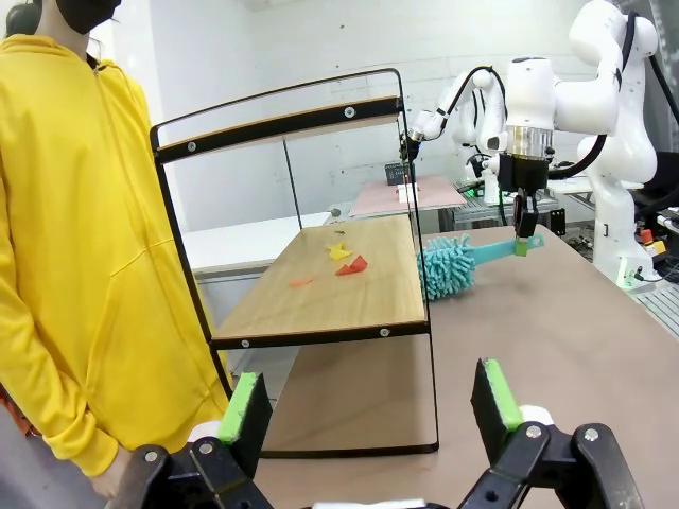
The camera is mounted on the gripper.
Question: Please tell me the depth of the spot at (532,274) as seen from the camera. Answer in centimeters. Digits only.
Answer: 72.2

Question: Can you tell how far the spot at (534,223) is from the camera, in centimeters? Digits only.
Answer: 59.5

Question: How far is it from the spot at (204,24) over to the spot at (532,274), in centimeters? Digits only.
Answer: 255.7

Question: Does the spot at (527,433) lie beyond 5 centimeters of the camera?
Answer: Yes

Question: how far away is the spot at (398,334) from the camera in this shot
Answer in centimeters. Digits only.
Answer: 31.7

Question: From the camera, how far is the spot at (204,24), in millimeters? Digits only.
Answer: 2172

